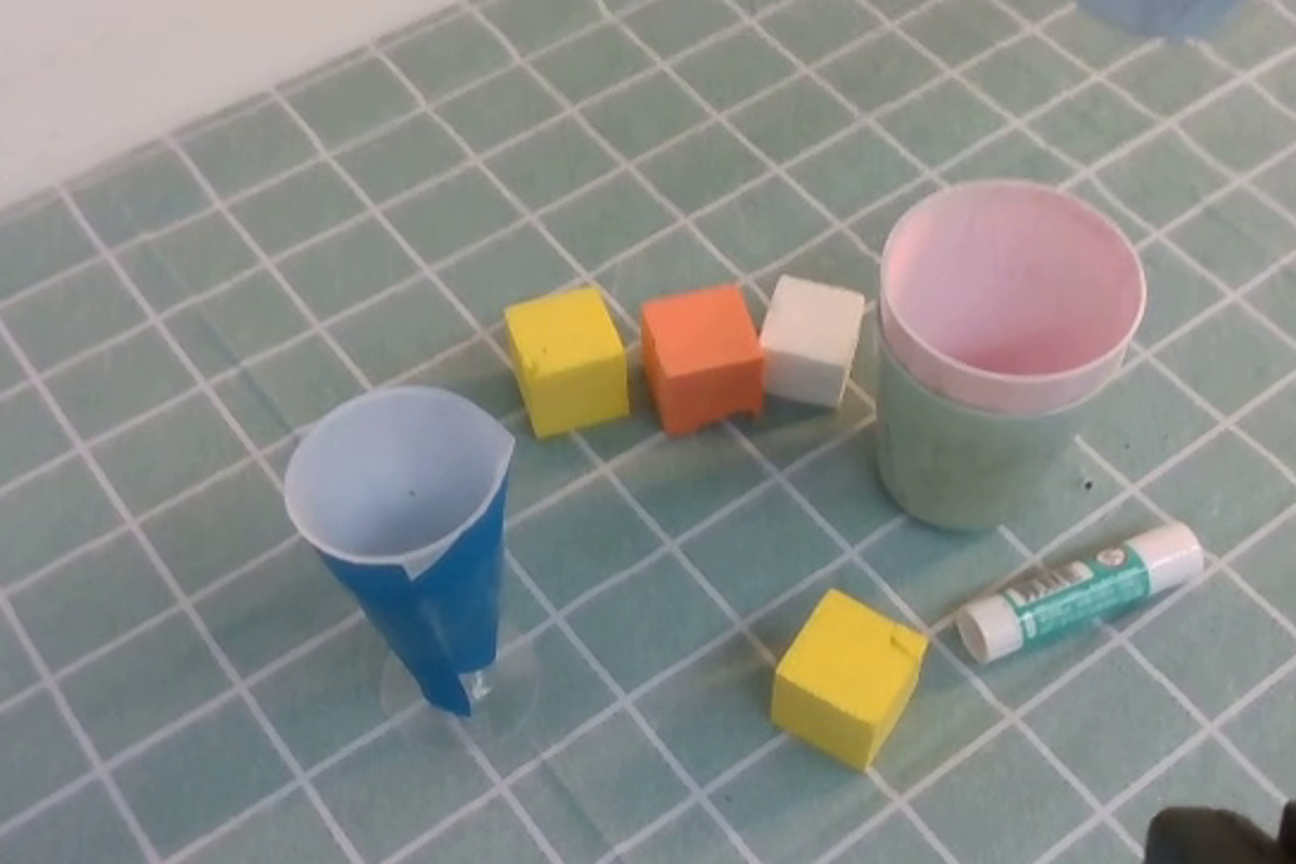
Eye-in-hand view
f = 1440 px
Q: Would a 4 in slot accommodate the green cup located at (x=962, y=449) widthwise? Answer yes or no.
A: yes
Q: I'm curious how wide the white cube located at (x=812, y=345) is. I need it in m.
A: about 0.034 m
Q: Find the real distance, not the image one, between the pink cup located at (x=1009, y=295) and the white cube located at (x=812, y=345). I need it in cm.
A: about 7.3 cm
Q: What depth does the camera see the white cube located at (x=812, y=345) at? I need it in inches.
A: about 20.0 in
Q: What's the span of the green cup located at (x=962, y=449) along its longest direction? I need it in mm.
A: about 104 mm
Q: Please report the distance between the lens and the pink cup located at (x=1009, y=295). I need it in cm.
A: about 46.8 cm
